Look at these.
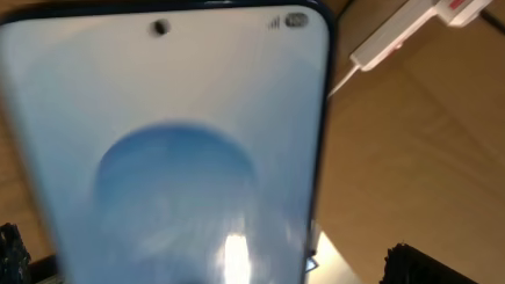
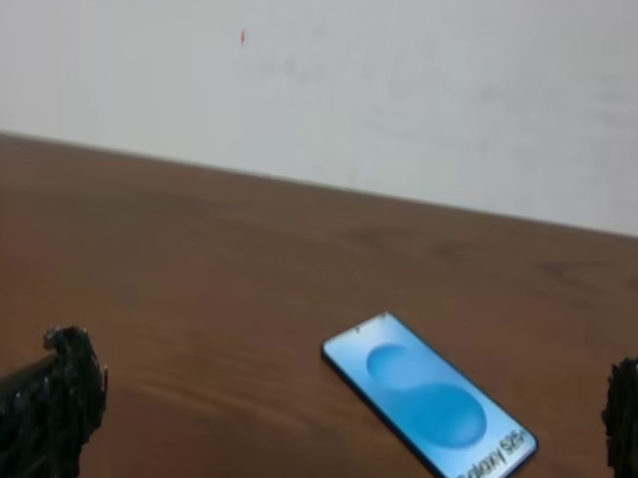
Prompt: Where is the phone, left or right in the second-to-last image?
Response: left

